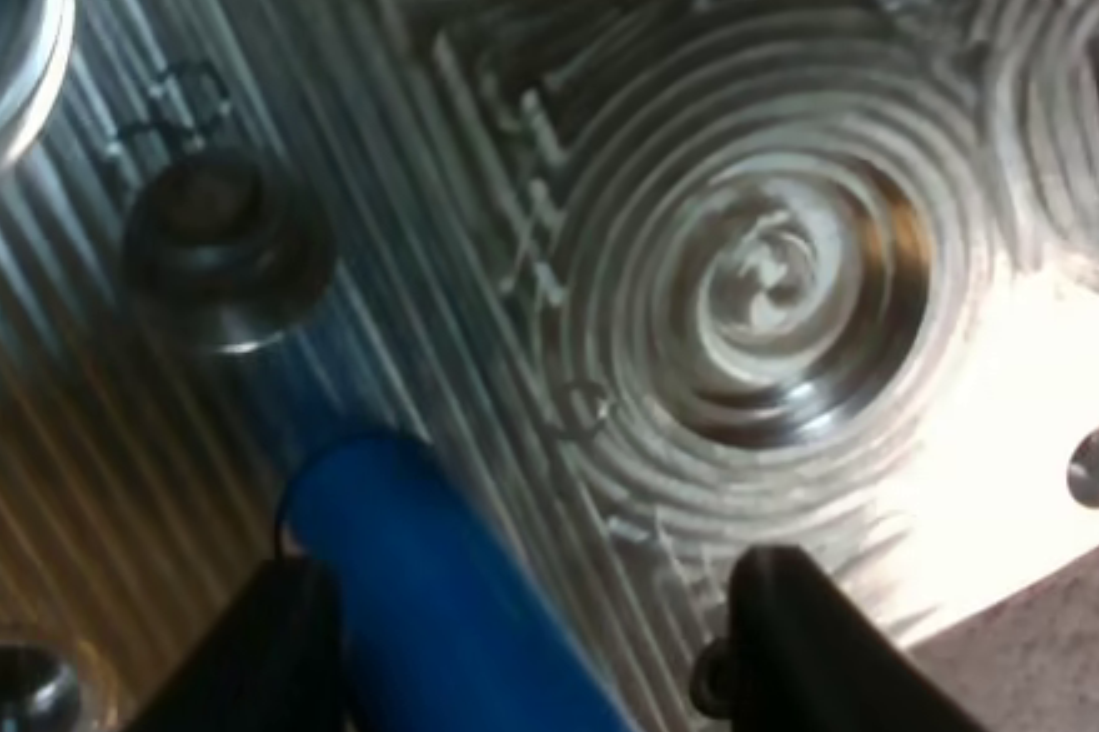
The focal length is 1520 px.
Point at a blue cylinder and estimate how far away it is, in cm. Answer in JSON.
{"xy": [478, 705], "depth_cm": 10.6}
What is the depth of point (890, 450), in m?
0.159
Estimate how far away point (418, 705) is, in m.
0.108
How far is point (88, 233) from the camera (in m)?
0.128
